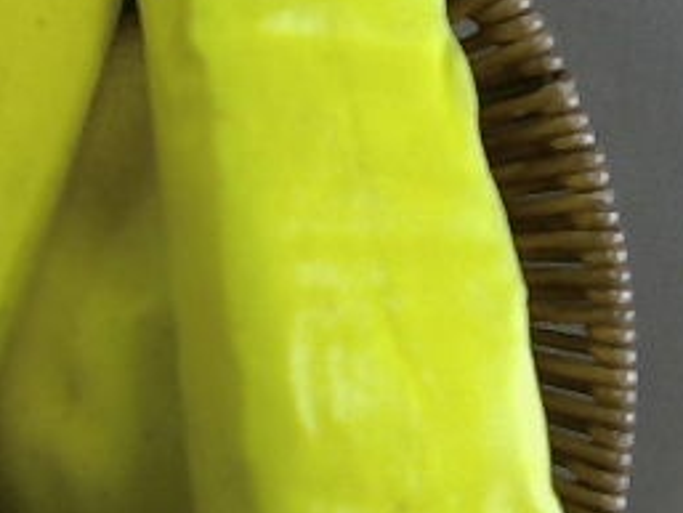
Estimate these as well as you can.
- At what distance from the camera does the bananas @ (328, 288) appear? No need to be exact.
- 12 cm
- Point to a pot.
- Not in view
